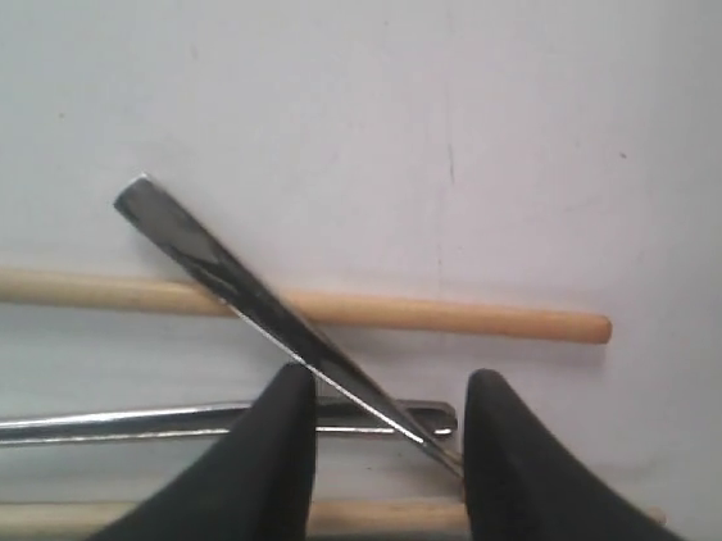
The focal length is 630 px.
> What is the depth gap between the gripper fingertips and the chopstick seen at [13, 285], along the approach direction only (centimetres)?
2.3 cm
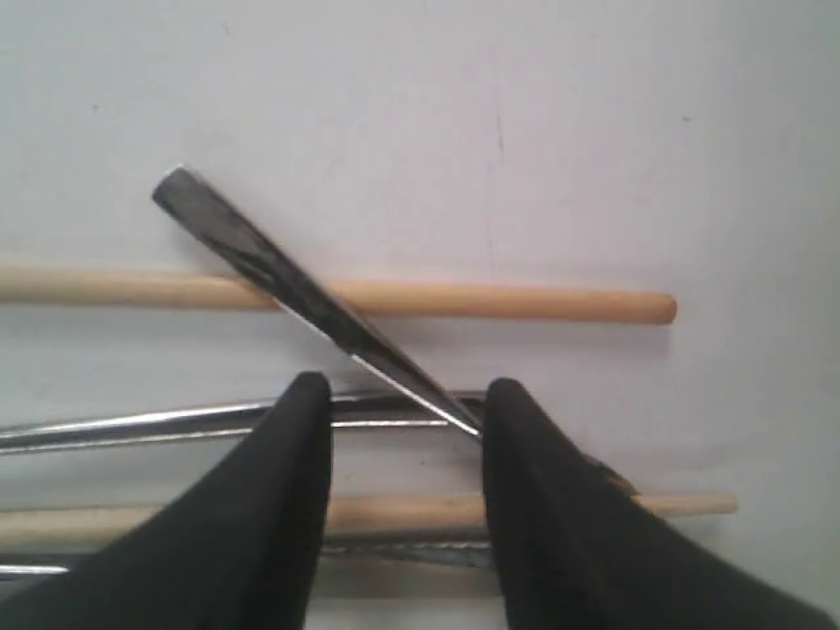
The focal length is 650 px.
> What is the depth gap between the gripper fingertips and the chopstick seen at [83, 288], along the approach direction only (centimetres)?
2.4 cm
